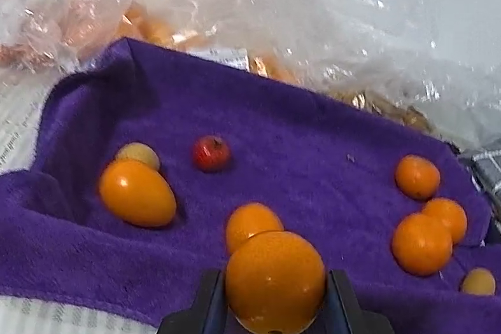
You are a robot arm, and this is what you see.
<question>Tell me which way the egg-shaped orange fruit near <137, 194> should move sideways to be centred in the frame.</question>
<answer>right</answer>
<question>Relative position in the image: is the purple towel near <39, 248> right or left of the small red fruit near <211, 153>?</question>
<answer>left</answer>
<question>Estimate the width of the egg-shaped orange fruit near <137, 194>: is it below 4.5 centimeters? Answer yes or no.</question>
<answer>yes</answer>
<question>Seen from the camera, does the small red fruit near <211, 153> appear closer or farther than the purple towel near <39, 248>?</question>
<answer>farther</answer>
